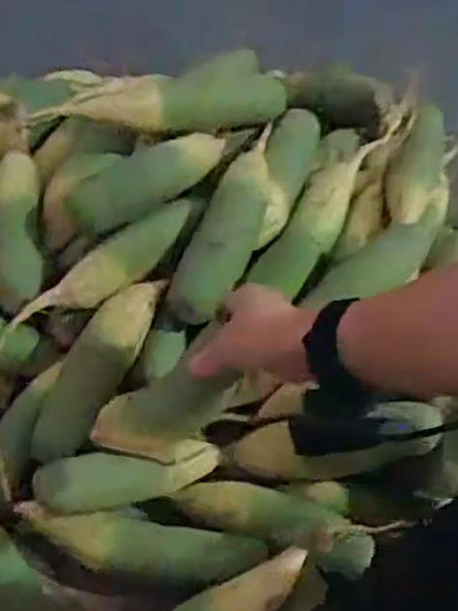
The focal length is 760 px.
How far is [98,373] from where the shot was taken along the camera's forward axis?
0.735 metres

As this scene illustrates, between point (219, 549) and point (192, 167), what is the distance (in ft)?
1.352

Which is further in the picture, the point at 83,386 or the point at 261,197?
the point at 261,197

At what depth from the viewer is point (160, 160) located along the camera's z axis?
0.847 meters

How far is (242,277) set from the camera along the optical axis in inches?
32.20

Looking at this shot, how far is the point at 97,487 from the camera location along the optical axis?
2.333 ft

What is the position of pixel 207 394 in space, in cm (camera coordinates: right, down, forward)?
(-2.0, 8.2, 70.3)

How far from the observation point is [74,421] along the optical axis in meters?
0.739

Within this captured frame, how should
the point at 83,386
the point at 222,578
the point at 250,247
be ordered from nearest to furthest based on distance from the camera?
the point at 222,578, the point at 83,386, the point at 250,247

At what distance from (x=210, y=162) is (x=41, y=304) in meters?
0.240

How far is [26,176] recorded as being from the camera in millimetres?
846

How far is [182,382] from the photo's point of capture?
27.59 inches

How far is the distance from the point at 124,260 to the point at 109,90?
0.216 metres

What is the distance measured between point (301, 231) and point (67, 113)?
280mm

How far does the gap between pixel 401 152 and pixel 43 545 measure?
0.614 metres

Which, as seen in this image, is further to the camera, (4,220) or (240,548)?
(4,220)

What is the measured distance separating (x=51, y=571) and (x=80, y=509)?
0.222 ft

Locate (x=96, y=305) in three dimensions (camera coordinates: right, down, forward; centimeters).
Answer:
(-13.7, -0.1, 77.9)

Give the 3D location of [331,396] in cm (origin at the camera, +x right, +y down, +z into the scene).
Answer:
(6.9, 6.3, 52.8)

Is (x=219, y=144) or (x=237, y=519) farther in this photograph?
(x=219, y=144)

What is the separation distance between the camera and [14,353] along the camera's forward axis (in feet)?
2.578

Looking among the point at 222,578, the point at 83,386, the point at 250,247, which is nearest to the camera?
the point at 222,578

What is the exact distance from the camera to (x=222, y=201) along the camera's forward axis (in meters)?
0.800
